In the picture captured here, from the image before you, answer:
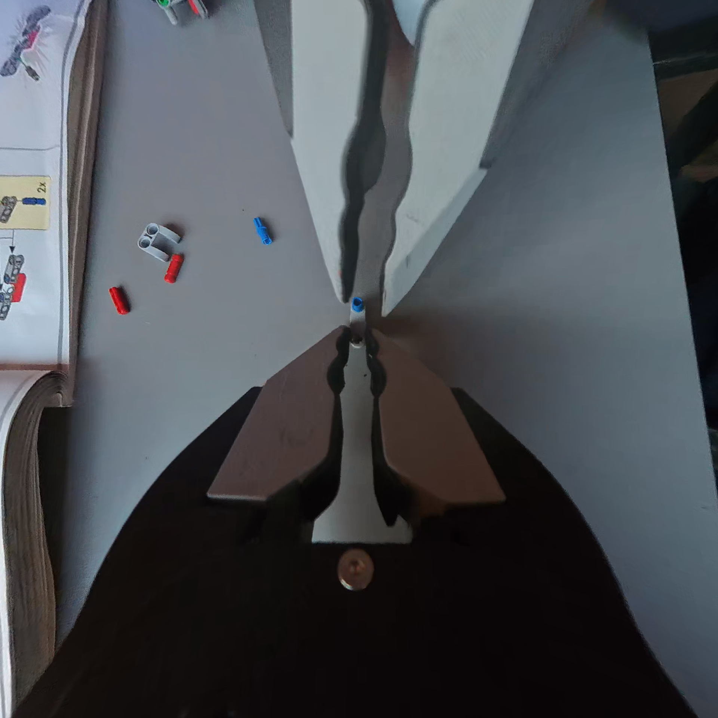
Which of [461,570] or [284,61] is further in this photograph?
[284,61]

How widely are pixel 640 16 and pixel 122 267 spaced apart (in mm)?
317

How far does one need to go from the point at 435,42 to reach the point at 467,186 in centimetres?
3.6

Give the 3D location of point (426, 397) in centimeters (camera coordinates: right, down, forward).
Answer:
(2.0, 1.2, 9.1)

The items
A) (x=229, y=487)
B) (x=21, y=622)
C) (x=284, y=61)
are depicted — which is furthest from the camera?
(x=21, y=622)

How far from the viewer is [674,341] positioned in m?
0.147

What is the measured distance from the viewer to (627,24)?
6.57 inches

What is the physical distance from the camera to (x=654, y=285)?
150 millimetres

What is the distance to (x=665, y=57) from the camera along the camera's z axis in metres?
0.197

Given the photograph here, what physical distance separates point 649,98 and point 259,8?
201 mm

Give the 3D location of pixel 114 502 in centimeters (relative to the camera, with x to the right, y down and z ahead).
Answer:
(-12.2, 7.2, 15.1)

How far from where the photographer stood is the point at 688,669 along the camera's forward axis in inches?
5.13

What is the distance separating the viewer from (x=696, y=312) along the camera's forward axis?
0.190 metres

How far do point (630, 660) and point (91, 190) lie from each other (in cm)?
27.0

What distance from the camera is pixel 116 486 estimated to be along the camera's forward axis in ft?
0.497

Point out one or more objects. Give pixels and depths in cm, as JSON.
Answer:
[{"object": "loose blue pin", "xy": [263, 231], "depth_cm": 15.9}, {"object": "open instruction book", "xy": [31, 233], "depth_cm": 16.1}, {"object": "grey double connector", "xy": [157, 241], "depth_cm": 16.1}]

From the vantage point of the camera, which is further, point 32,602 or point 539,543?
point 32,602

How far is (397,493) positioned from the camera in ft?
0.231
